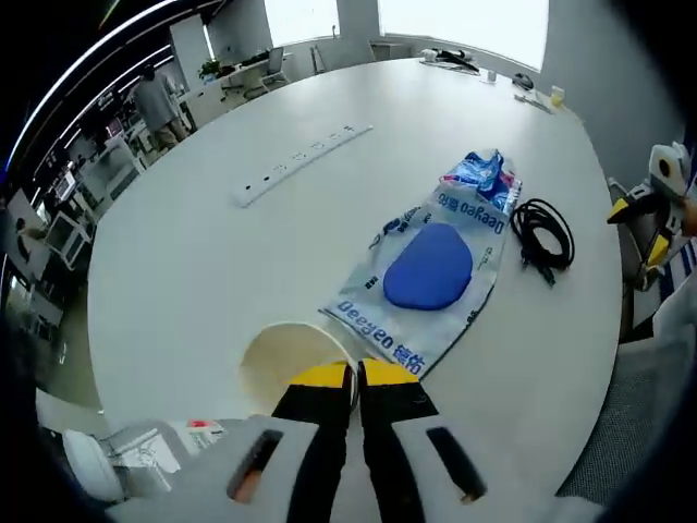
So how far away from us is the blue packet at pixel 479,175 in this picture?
28.7 centimetres
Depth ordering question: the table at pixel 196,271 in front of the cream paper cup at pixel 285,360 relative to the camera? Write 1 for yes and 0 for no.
0
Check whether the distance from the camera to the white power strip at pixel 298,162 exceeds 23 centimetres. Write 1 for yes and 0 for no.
1
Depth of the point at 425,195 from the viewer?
29.0 centimetres
